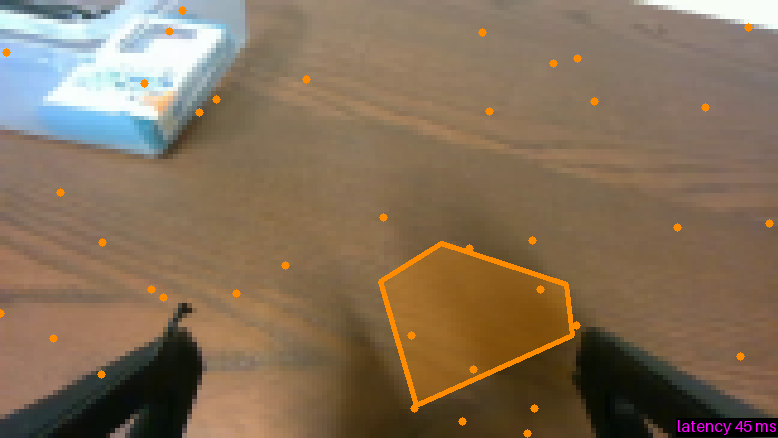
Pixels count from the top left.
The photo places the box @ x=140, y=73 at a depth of twenty-eight centimetres.
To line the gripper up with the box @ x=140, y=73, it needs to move eighteen centimetres left.
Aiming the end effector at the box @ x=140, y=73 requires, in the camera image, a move up.
